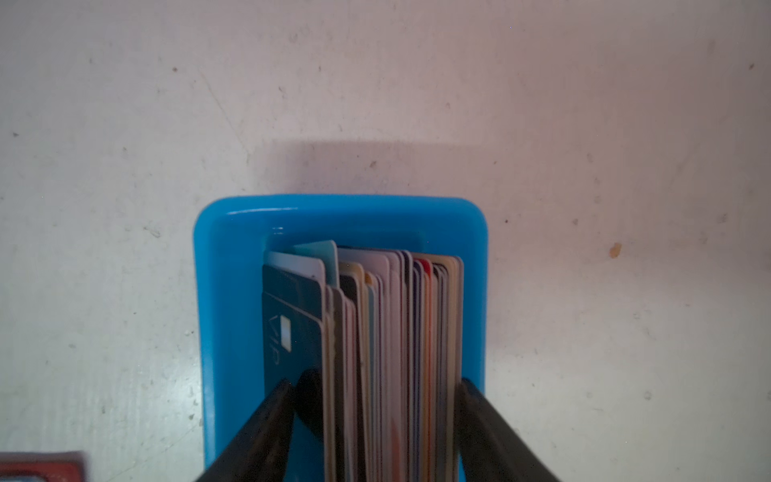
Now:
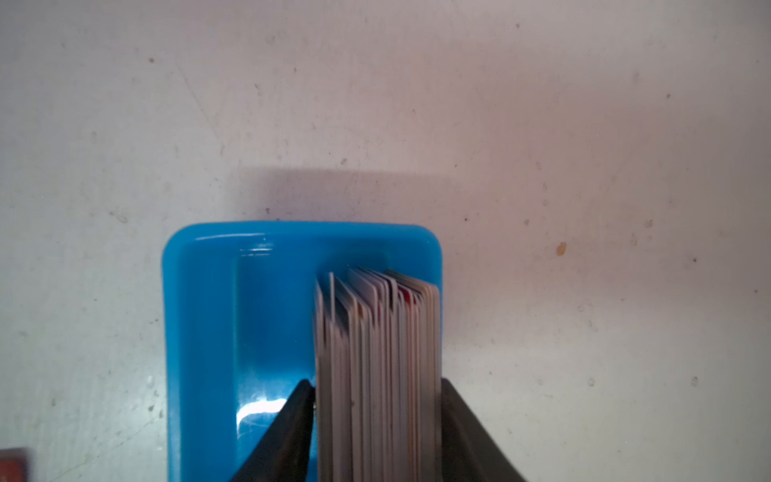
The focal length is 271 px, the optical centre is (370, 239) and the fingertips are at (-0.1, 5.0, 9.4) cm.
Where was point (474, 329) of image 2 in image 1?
[515, 338]
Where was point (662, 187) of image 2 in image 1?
[740, 176]
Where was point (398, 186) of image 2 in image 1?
[432, 188]
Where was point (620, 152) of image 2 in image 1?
[688, 136]
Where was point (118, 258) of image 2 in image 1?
[153, 272]
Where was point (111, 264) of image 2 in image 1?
[148, 278]
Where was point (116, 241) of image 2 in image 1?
[151, 256]
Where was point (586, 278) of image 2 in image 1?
[644, 283]
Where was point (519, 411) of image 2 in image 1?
[564, 425]
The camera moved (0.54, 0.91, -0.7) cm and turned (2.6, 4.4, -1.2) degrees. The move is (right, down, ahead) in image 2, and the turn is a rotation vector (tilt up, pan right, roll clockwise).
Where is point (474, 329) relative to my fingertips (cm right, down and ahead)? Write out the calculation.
Match in image 1: (515, 338)
Lens distortion: small
Corrected for the turn = (515, 338) rotated by (-2.6, -4.4, 1.2) degrees = (489, 351)
Parallax in y = 351 − 329 = 22 px
Pixels from centre = 351 − 239 = 112 px
Depth = (focal length × move down − pixels from centre × move ahead) ÷ parallax = (271 × 0.91 − 112 × (-0.7)) ÷ 22 = (246.61 − (-78.4)) ÷ 22 = 325.01 ÷ 22 = 14.8 cm
Right of the camera ≈ 5.7 cm
Down from the camera ≈ 4.6 cm
Offset = (right, down, depth) − fingertips = (5.7, 4.6, 14.8) − (-0.1, 5.0, 9.4) = (5.8, -0.4, 5.4) cm
Between the fingers? no
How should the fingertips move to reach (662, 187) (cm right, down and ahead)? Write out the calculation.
Match in image 1: (740, 176)
Lens distortion: small
Corrected for the turn = (740, 176) rotated by (-2.6, -4.4, 1.2) degrees = (684, 201)
Parallax in x = 684 − 662 = 22 px
Pixels from centre = 684 − 370 = 314 px
Depth = (focal length × move right − pixels from centre × move ahead) ÷ parallax = (271 × 0.54 − 314 × (-0.7)) ÷ 22 = (146.34 − (-219.8)) ÷ 22 = 366.14 ÷ 22 = 16.6 cm
Right of the camera ≈ 18.0 cm
Down from the camera ≈ -3.0 cm
Offset = (right, down, depth) − fingertips = (18.0, -3.0, 16.6) − (-0.1, 5.0, 9.4) = (18.1, -8.0, 7.2) cm
Between the fingers? no
